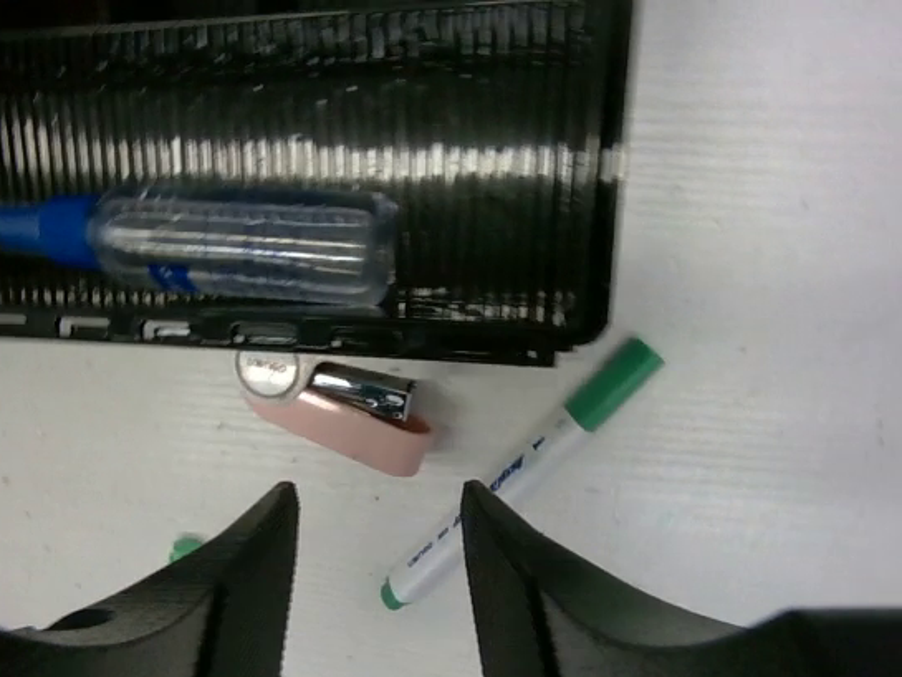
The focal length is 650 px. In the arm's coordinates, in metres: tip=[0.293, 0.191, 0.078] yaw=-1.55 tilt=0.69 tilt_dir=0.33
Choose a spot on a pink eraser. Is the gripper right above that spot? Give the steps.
Pink eraser: pixel (341, 419)
Where the gripper would land: (425, 426)
Error right in the image ≈ -0.024 m
Error up in the image ≈ 0.002 m
Image right, in the arm's axes = (cos(yaw), sin(yaw)) = (cos(-1.55), sin(-1.55)) = (0.021, -1.000)
Image up, in the arm's axes = (-sin(yaw), cos(yaw)) = (1.000, 0.021)
Move = error right × image right + error up × image up = -0.024 × (0.021, -1.000) + 0.002 × (1.000, 0.021) = (0.001, 0.024) m
New position = tip + move = (0.293, 0.191) + (0.001, 0.024) = (0.294, 0.215) m
Length of the move = √(0.001² + 0.024²) = 0.024 m
Lined up (within 0.02 m)? 0.024 ≥ 0.02, so no
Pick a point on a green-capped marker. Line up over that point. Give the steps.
Green-capped marker: pixel (522, 472)
Where the gripper would land: (425, 426)
Error right in the image ≈ 0.030 m
Error up in the image ≈ -0.017 m
Image right, in the arm's axes = (cos(yaw), sin(yaw)) = (cos(-1.55), sin(-1.55)) = (0.021, -1.000)
Image up, in the arm's axes = (-sin(yaw), cos(yaw)) = (1.000, 0.021)
Move = error right × image right + error up × image up = 0.030 × (0.021, -1.000) + (-0.017) × (1.000, 0.021) = (-0.016, -0.030) m
New position = tip + move = (0.293, 0.191) + (-0.016, -0.030) = (0.277, 0.161) m
Length of the move = √((-0.016)² + (-0.030)²) = 0.034 m
Lined up before moving (within 0.02 m)? 0.034 ≥ 0.02, so no
